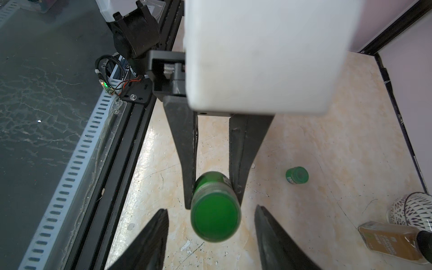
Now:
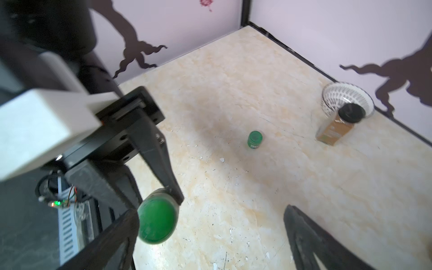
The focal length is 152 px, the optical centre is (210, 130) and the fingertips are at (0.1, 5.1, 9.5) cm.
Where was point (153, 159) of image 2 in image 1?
[249, 150]
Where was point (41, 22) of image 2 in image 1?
out of view
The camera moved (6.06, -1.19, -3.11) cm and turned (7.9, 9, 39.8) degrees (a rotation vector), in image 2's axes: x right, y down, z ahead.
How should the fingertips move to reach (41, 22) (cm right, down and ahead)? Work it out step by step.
Match in image 1: out of view, so can't triangulate
Depth ≈ 11.3 cm
Right of the camera ≈ -12.7 cm
Down from the camera ≈ -7.5 cm
From the fingertips = (right, down, depth) − fingertips = (-12.7, -7.5, 11.3) − (0.1, 5.1, 9.5) = (-12.8, -12.6, 1.8) cm
Between the fingers? no
